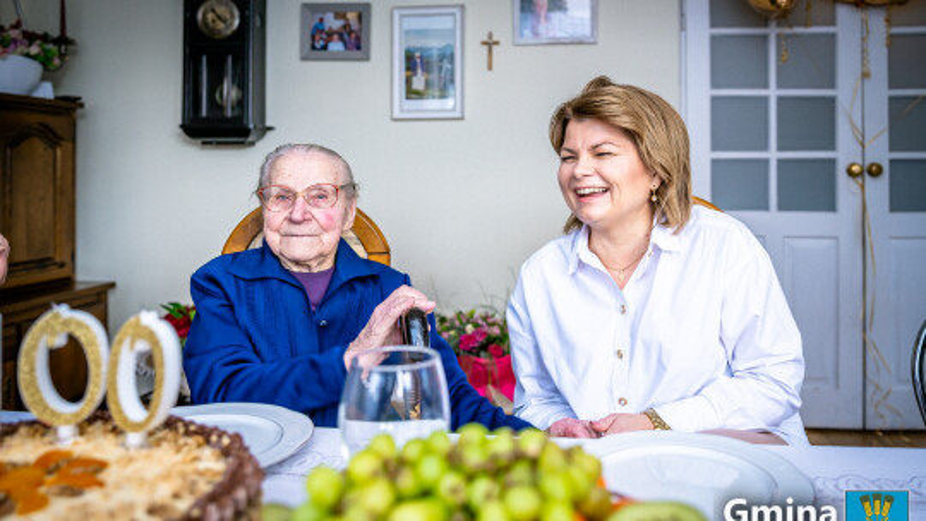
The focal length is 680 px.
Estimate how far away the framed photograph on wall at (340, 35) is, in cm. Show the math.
Opposite edges: (300, 32), (370, 32)
Physical size ≈ 34.5 cm
Size in the image = 370 - 300 = 70 px
Distance = focal length * physical size / size in the image = 680 * 34.5 / 70 = 335.1 cm
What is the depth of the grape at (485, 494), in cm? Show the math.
Opposite edges: (468, 503), (500, 485)
Physical size ≈ 2.7 cm
Size in the image = sqrt((500 - 468)^2 + (503 - 485)^2) = 37 px
Distance = focal length * physical size / size in the image = 680 * 2.7 / 37 = 49.6 cm
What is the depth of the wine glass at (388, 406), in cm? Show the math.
Opposite edges: (338, 407), (450, 407)
Physical size ≈ 10.5 cm
Size in the image = 450 - 338 = 112 px
Distance = focal length * physical size / size in the image = 680 * 10.5 / 112 = 63.8 cm
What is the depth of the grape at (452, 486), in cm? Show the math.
Opposite edges: (450, 471), (450, 506)
Physical size ≈ 2.5 cm
Size in the image = 506 - 471 = 35 px
Distance = focal length * physical size / size in the image = 680 * 2.5 / 35 = 48.6 cm
